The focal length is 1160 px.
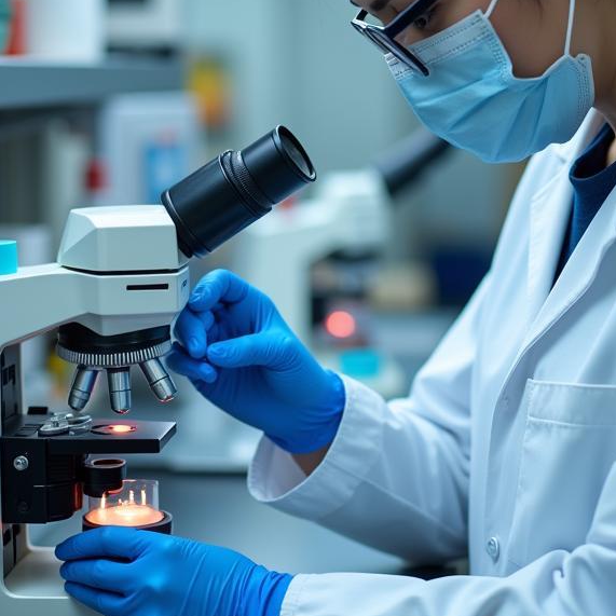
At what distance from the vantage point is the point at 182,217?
1.08 m

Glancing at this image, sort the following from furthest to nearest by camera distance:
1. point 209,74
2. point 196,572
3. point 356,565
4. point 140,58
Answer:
point 209,74 → point 140,58 → point 356,565 → point 196,572

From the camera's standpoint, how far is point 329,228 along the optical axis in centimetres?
242

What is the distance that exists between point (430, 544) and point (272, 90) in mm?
4283

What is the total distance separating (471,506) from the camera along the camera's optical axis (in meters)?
1.26

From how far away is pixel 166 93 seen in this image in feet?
7.42

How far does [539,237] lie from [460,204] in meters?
4.35

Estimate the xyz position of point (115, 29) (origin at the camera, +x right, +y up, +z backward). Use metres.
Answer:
(-0.44, 0.63, -2.61)

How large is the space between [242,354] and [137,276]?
23 centimetres

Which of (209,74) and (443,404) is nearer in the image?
(443,404)

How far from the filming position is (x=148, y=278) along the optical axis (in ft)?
3.42

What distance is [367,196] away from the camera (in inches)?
99.3

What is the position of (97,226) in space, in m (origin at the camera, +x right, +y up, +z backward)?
(-0.19, 0.07, -1.04)

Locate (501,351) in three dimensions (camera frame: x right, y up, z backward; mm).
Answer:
(210, -47, -1260)

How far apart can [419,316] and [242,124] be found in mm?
2119

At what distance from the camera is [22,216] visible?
2.26m

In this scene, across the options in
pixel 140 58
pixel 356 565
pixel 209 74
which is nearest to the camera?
pixel 356 565

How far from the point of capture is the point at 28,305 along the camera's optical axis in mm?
1048

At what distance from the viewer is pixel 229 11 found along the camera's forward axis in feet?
17.7

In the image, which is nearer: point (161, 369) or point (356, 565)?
point (161, 369)

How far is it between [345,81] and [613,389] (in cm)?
475

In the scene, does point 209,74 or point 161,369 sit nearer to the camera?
point 161,369

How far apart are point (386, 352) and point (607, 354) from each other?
6.36 ft
